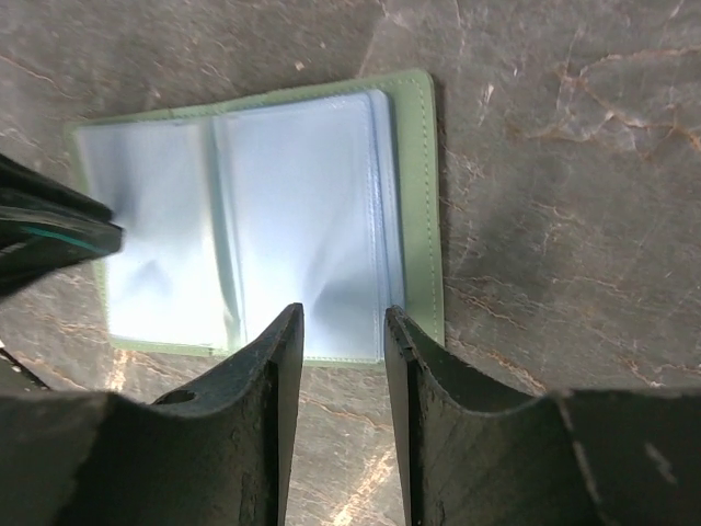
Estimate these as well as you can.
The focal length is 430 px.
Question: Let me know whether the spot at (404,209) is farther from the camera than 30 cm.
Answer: No.

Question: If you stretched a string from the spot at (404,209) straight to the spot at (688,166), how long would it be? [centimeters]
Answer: 8.3 cm.

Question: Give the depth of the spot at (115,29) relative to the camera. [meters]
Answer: 0.172 m.

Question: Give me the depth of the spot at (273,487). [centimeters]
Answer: 8.7 cm.

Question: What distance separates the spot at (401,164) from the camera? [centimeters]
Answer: 14.7 cm.

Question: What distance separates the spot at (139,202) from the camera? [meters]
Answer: 0.182 m.

